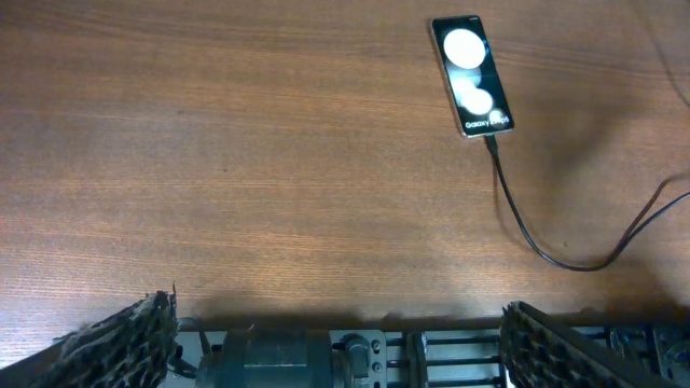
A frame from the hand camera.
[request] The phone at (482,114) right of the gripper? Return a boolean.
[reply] true
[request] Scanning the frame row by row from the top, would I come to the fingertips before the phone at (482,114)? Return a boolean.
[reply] false
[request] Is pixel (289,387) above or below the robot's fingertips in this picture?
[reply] below
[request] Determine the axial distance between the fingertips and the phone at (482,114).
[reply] 36.3 centimeters
